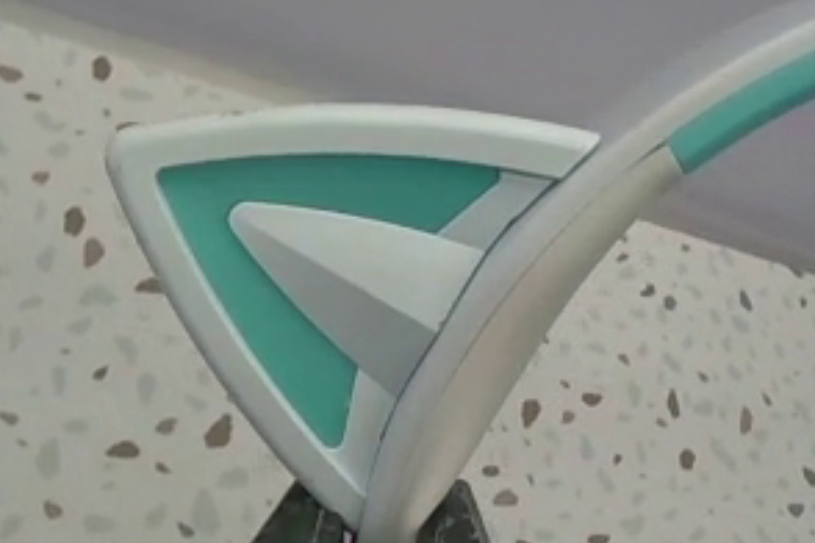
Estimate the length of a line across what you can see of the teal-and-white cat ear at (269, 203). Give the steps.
Physical size ≈ 3.7 cm
Edge pixels: (149, 128), (446, 313)
Size in pixels = √((446 − 149)² + (313 − 128)²) = 350 px
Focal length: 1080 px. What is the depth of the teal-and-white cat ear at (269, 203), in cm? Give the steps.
Depth = focal length × physical size ÷ size in pixels = 1080 × 3.7 ÷ 350 = 11.4 cm
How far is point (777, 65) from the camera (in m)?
0.109
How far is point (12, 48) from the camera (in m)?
0.685
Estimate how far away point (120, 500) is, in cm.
59.8
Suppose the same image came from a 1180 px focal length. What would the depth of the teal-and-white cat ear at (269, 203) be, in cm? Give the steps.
Depth = focal length × physical size ÷ size in pixels = 1180 × 3.7 ÷ 350 = 12.5 cm
